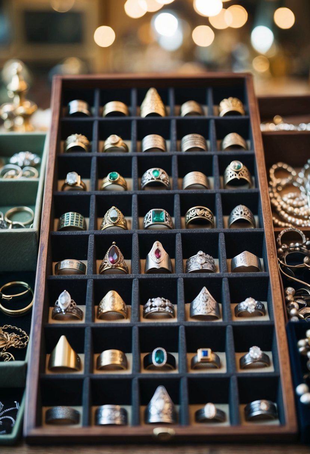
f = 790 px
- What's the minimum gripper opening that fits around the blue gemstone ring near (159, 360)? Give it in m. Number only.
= 0.021
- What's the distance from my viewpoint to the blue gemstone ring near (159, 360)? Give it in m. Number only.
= 0.514
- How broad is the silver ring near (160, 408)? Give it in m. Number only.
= 0.018
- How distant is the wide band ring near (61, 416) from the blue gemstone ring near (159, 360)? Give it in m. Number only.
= 0.071
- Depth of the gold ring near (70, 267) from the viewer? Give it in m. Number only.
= 0.555
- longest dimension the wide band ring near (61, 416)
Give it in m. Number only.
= 0.022
